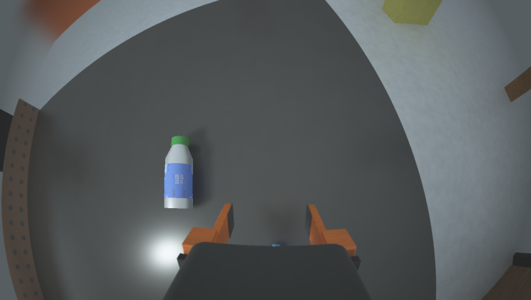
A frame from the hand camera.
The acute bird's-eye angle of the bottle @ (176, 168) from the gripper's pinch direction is 86 deg.
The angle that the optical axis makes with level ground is 74 deg.
